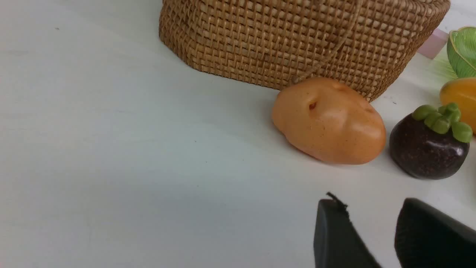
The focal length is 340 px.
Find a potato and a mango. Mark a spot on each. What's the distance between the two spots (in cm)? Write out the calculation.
Potato: at (329, 123), depth ≈ 24.6 cm
Mango: at (461, 96), depth ≈ 38.4 cm
Difference across the image ≈ 19.0 cm
Depth difference = 38.4 − 24.6 = 13.8 cm
Distance = √(difference across the image² + depth difference²) = √(19.0² + 13.8²) = 23.5 cm
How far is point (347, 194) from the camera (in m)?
0.282
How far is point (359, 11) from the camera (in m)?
0.269
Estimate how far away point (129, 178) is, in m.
0.222
